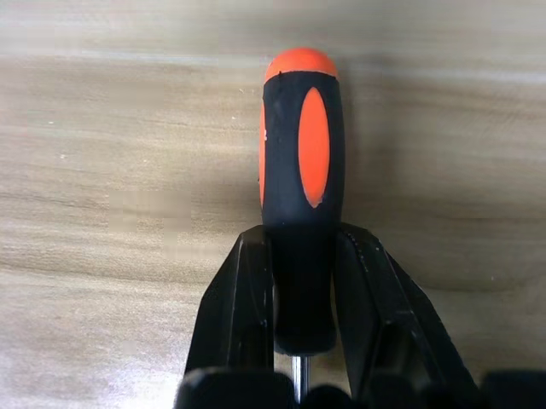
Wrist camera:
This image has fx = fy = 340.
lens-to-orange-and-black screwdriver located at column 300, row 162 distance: 8.7 centimetres
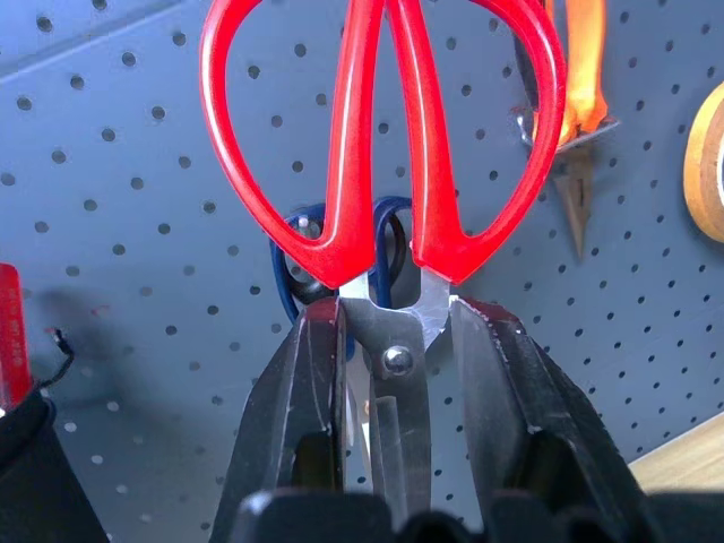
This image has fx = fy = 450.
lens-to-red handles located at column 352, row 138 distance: 10.1 centimetres
